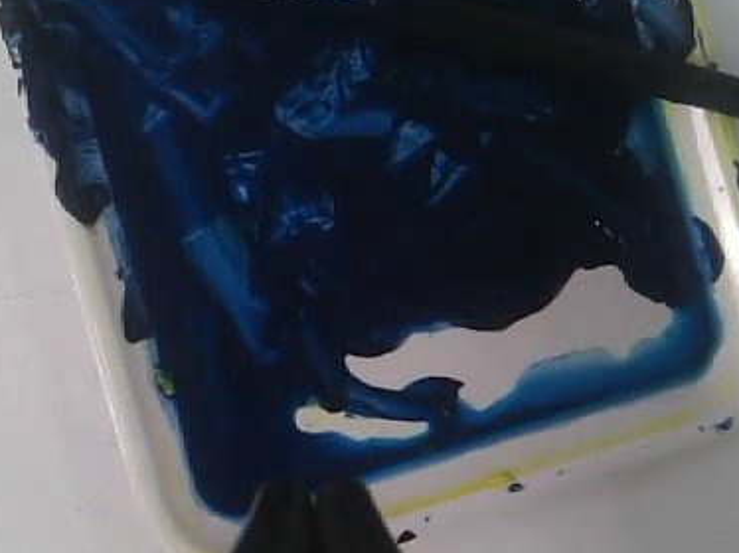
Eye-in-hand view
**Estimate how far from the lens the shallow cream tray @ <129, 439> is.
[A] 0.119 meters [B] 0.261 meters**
B

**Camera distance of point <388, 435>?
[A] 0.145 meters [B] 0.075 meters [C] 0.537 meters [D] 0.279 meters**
D

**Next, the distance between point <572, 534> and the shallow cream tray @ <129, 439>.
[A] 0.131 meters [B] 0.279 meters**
A

